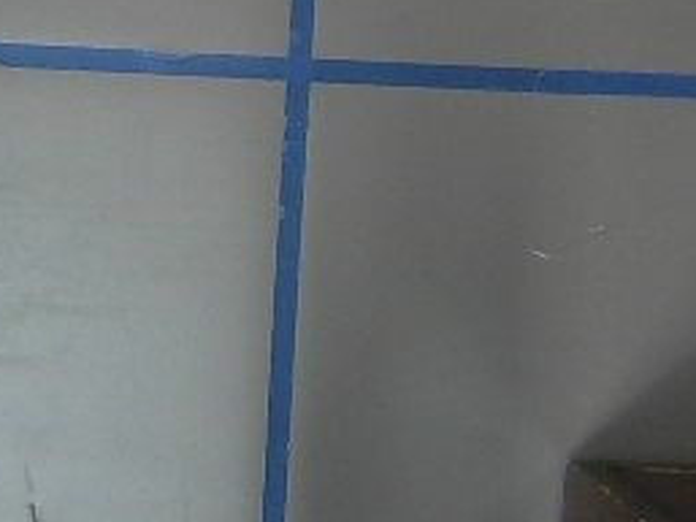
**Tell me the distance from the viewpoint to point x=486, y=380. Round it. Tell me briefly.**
It's 54 cm away.

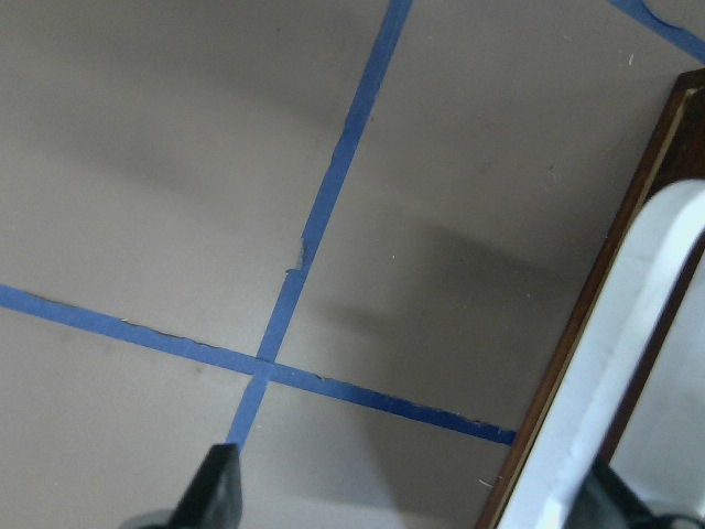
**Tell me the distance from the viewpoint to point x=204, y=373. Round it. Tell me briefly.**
It's 26 cm away.

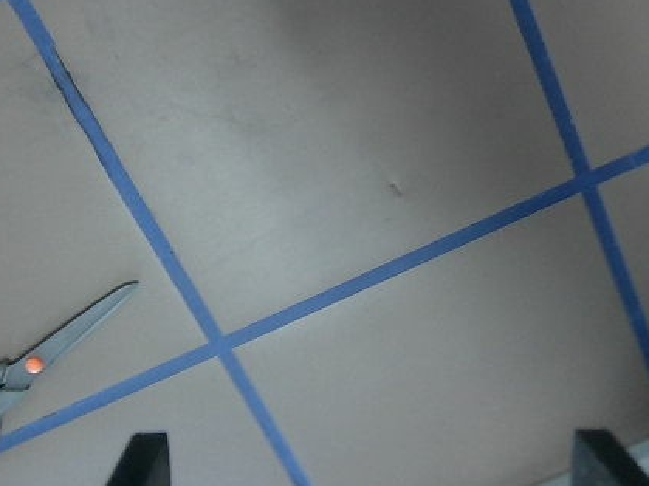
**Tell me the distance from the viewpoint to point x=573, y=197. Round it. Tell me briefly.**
It's 43 cm away.

